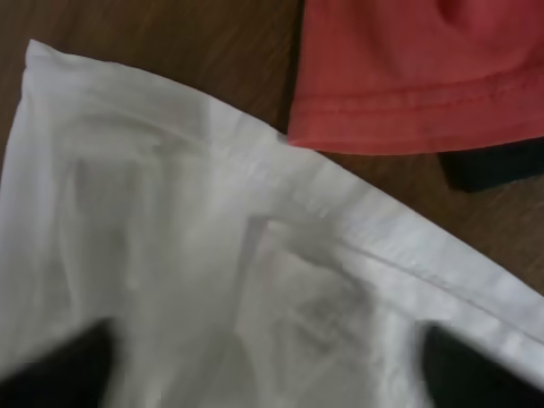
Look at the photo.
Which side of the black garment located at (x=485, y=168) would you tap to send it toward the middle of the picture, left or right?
right
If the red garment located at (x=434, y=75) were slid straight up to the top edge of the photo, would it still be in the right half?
yes
